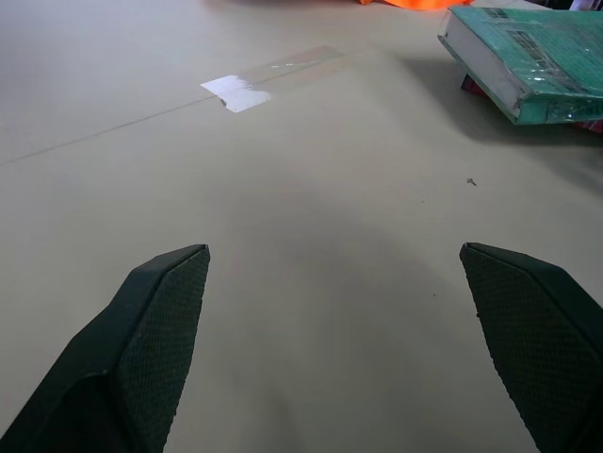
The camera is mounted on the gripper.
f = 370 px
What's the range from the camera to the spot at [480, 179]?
Approx. 26.0 centimetres.

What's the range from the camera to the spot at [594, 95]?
Approx. 27.6 centimetres.

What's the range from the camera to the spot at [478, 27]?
Approx. 33.1 centimetres.

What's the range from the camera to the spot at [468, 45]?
Approx. 33.1 centimetres.

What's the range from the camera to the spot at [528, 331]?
Approx. 7.3 centimetres.

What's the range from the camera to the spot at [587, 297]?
Approx. 6.6 centimetres.

